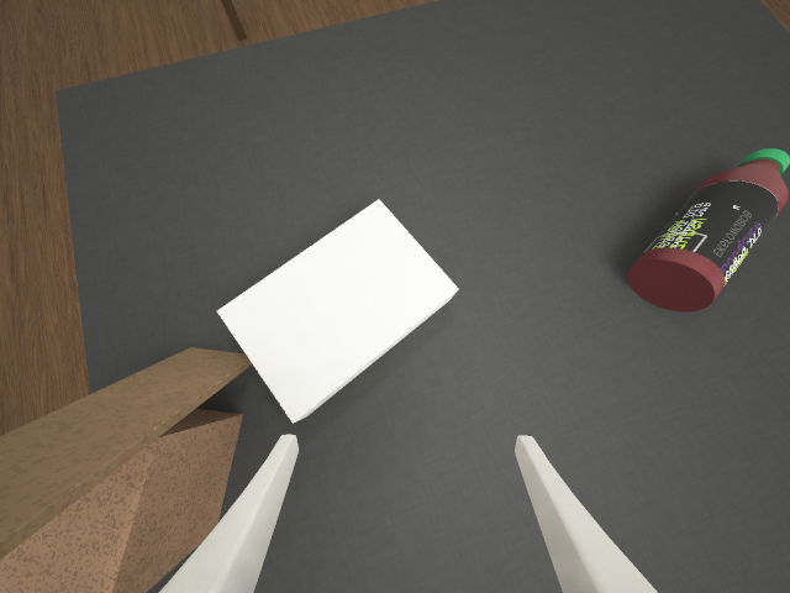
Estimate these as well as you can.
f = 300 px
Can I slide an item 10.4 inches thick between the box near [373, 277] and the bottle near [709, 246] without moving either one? No
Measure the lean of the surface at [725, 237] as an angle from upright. 84°
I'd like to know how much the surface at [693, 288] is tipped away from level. 90°
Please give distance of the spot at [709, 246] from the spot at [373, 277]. 10.1 inches
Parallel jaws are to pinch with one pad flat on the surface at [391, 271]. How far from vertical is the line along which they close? 0°
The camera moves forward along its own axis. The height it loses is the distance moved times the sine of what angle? 75°
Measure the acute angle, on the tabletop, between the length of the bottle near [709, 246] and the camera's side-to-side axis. 45°
